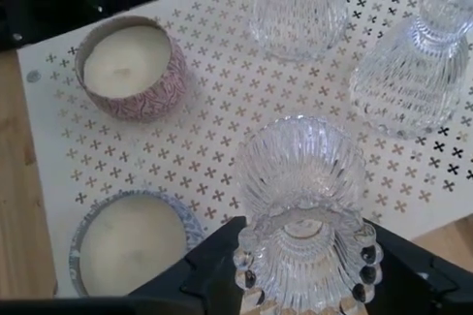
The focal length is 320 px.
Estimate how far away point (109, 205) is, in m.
0.155
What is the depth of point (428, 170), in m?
0.187
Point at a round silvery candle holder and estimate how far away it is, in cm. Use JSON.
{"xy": [169, 199], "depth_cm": 15.6}
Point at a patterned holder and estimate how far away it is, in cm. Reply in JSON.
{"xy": [143, 107], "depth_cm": 18.0}
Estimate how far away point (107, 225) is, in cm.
15.3
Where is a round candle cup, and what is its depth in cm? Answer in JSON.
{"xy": [130, 58], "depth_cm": 18.8}
